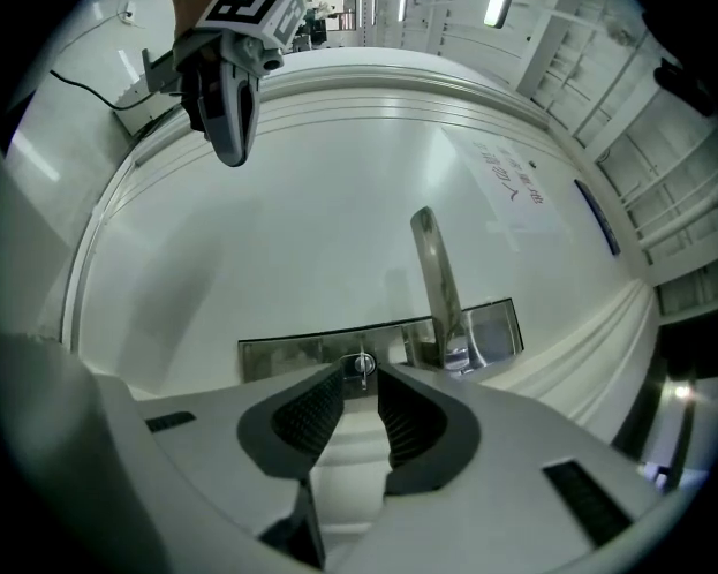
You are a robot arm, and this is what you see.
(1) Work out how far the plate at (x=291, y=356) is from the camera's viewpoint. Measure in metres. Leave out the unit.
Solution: 0.159
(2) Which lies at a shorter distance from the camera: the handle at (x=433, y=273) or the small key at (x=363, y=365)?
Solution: handle
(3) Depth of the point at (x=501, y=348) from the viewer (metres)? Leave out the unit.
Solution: 0.162
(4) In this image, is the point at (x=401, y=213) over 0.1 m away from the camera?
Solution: yes
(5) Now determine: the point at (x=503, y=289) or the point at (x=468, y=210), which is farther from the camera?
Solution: point at (x=468, y=210)
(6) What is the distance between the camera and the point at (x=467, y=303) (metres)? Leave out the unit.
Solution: 0.180
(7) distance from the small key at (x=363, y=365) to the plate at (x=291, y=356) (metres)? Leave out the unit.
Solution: 0.071
